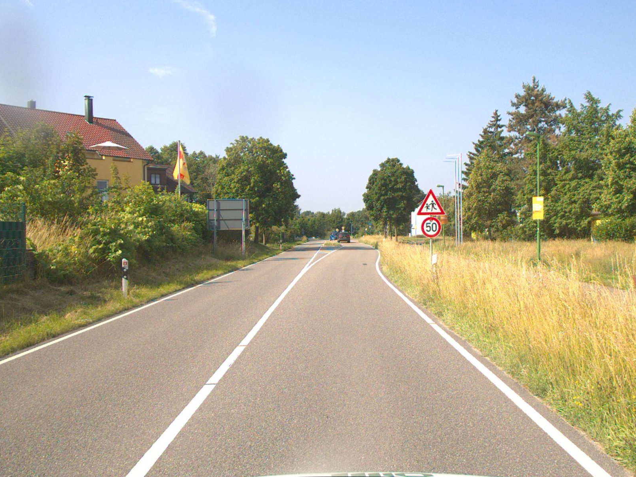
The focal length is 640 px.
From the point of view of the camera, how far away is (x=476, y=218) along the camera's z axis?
58.0m

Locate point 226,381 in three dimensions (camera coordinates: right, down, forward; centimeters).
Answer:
(-95, 142, 677)

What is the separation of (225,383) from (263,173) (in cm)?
6034

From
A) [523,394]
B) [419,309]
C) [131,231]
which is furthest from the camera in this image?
[131,231]

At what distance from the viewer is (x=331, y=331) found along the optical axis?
1002 cm

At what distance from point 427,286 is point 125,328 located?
6.48 m

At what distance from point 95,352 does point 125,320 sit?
11.2 ft

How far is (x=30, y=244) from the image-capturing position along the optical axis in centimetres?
1662

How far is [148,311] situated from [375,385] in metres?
8.19

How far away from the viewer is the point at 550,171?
2063 inches

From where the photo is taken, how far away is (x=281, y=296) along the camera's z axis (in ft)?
51.2

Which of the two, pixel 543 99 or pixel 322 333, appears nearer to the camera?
pixel 322 333

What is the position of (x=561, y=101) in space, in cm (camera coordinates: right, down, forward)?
(2533, -1359, 6560)

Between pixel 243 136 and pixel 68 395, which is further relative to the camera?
pixel 243 136

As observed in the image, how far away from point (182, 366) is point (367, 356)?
227 centimetres

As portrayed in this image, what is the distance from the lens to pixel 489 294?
986 centimetres

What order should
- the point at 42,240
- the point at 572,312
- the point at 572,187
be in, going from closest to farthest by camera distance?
the point at 572,312
the point at 42,240
the point at 572,187

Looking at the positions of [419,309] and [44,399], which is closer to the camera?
[44,399]

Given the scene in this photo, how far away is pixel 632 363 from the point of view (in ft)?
15.9

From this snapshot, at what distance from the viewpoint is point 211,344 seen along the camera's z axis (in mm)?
9168

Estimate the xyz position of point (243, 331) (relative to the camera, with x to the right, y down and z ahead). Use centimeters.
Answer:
(-117, 139, 1015)

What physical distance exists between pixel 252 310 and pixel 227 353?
15.4 ft

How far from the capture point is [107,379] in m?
7.10
